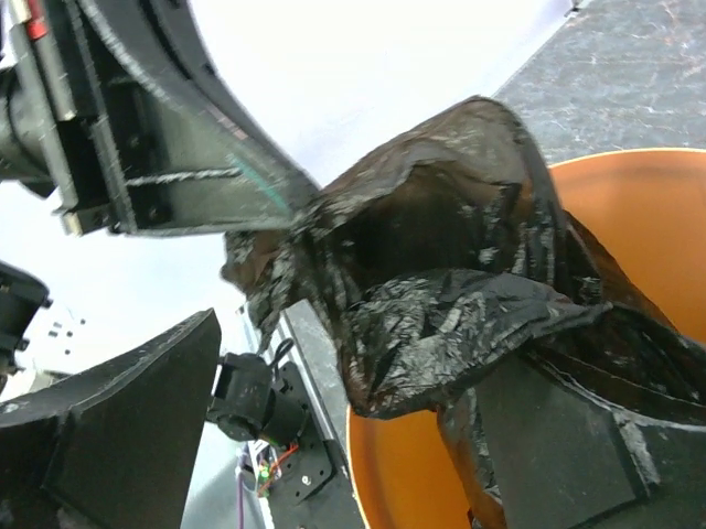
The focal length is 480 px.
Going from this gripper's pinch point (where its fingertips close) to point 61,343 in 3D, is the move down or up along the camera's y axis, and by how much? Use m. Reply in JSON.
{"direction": "down", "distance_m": 0.061}

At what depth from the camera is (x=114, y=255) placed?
740mm

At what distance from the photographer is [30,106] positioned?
0.196 m

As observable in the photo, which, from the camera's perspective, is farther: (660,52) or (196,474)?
(660,52)

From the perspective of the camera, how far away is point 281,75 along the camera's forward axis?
27.37 inches

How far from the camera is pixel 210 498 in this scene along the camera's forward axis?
10.8 cm

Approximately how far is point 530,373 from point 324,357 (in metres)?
0.586

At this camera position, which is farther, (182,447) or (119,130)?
(119,130)

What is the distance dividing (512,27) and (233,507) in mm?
844

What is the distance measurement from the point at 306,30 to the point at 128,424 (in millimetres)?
707

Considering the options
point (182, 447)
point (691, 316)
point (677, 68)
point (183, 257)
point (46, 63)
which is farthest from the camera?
point (183, 257)

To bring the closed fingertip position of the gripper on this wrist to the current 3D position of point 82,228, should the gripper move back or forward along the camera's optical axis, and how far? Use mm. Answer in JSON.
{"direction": "forward", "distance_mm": 36}

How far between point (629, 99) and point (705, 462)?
2.124 feet

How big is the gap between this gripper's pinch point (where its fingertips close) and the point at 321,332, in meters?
0.554

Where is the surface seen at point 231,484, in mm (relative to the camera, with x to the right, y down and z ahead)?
(-164, 297, 637)

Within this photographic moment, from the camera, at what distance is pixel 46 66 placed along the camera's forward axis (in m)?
0.174

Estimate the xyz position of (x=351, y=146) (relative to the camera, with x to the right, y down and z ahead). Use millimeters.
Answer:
(-3, -196, 790)

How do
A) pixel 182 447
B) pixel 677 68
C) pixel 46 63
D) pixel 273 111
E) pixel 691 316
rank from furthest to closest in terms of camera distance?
1. pixel 273 111
2. pixel 677 68
3. pixel 691 316
4. pixel 46 63
5. pixel 182 447

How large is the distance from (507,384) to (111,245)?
76.1 cm

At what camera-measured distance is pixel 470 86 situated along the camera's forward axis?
0.817 metres

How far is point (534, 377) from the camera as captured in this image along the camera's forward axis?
0.299 feet

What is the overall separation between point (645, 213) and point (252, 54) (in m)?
0.573

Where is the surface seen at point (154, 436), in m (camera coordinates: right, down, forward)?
(-0.033, 0.029, 0.078)

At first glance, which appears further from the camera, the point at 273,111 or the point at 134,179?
the point at 273,111

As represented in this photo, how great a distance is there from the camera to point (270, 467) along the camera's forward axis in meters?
0.601

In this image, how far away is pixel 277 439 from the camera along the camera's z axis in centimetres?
58.0

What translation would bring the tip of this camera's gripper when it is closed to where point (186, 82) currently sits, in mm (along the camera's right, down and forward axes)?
(-61, -88, 34)
